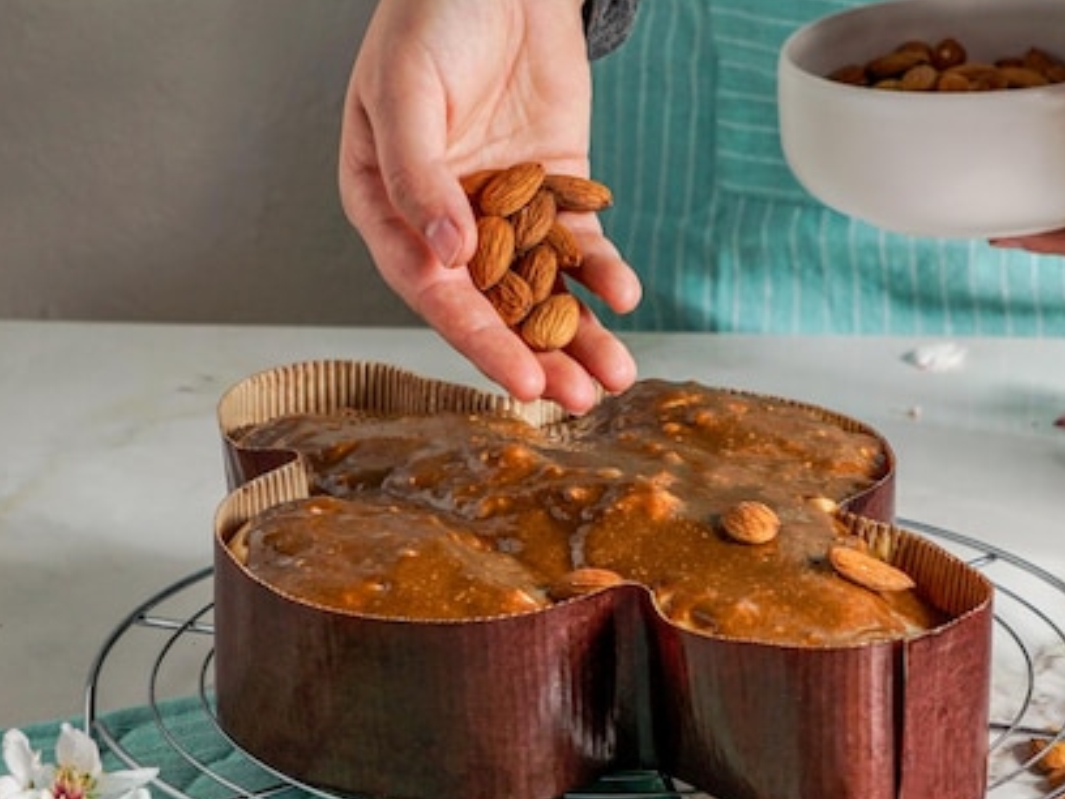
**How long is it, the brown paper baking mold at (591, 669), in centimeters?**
23.0 cm

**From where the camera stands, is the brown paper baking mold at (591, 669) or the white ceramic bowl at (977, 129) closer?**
the brown paper baking mold

